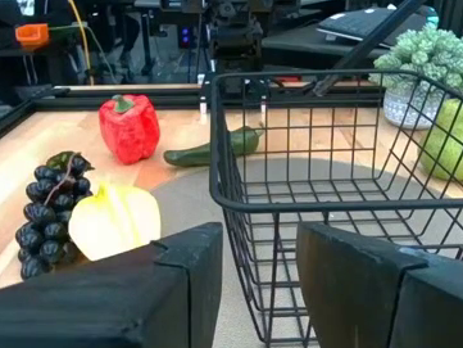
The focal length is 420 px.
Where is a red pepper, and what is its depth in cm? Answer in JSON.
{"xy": [131, 131], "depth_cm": 53.5}
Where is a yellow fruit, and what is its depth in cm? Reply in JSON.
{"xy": [116, 217], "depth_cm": 32.9}
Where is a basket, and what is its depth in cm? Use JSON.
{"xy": [344, 171], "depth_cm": 53.5}
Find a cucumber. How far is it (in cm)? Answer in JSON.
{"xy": [182, 158], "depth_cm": 52.6}
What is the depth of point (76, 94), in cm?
78.5
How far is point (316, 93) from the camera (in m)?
0.708
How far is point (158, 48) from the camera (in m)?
2.698
